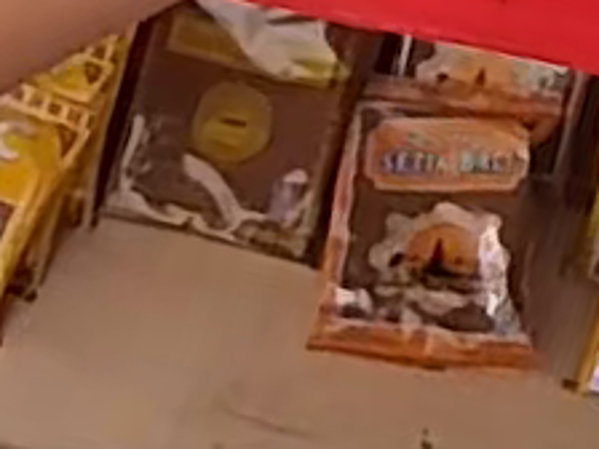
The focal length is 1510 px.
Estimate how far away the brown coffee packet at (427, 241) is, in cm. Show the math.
Endpoints: (421, 85), (423, 368)
Real span ≈ 13.6 cm
Span in pixels = √((423 − 421)² + (368 − 85)²) = 283 px
Distance from the camera = focal length × real span / span in pixels = 1510 × 13.6 / 283 = 72.6 cm
